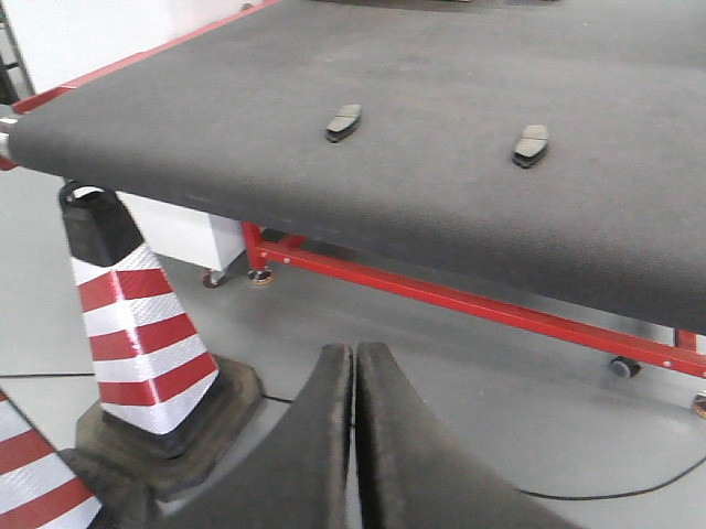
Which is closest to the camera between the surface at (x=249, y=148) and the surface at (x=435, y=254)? surface at (x=435, y=254)
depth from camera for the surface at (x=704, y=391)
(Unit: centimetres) 138
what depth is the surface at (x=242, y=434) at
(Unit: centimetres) 132
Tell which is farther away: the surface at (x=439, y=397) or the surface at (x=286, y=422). surface at (x=439, y=397)
